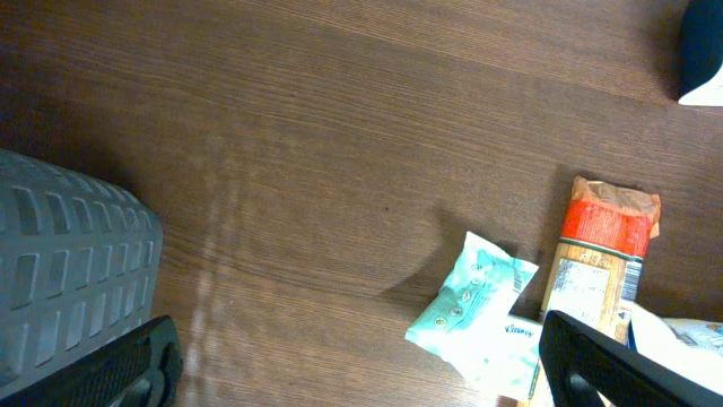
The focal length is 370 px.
### How far is the fingertip position from the teal packet at (458,328)?
roughly 10.6 in

### Do you need to move left to be aligned with the grey slotted basket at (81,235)?
yes

### what depth is the grey slotted basket at
roughly 8.8 in

